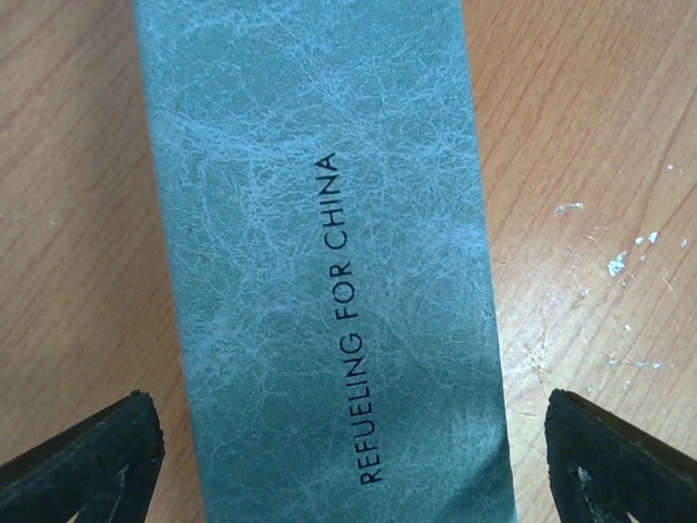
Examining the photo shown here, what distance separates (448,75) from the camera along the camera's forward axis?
0.087 metres

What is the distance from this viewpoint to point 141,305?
0.355 ft

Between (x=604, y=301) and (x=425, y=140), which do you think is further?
(x=604, y=301)

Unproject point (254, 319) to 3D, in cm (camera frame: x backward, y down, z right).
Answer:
(-8.0, 1.1, -1.7)

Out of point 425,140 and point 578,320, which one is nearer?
point 425,140

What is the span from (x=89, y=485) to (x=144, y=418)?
0.018 metres

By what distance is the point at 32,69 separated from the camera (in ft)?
0.335

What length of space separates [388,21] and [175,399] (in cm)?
10.2

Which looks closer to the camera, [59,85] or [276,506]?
[276,506]

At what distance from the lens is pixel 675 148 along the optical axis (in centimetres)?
14.0

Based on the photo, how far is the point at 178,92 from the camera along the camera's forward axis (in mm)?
76

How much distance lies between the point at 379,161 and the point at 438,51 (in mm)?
26

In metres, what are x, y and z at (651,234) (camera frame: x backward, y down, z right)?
(-0.139, -0.009, 0.101)

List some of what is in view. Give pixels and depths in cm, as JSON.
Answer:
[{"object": "case", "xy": [327, 251], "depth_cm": 8.2}]

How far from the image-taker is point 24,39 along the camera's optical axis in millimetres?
102

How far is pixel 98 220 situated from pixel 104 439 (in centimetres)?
5.6

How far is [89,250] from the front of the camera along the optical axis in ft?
0.346

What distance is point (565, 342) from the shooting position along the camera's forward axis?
0.134 m
